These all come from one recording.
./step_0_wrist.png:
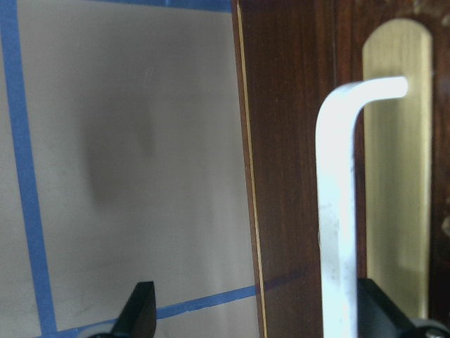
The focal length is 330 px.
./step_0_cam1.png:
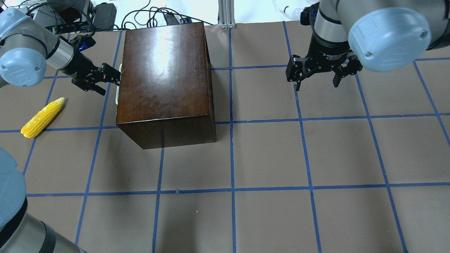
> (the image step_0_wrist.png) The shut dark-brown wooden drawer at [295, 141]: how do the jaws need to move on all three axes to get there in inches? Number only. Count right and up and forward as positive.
+1.2, +2.8, +1.9
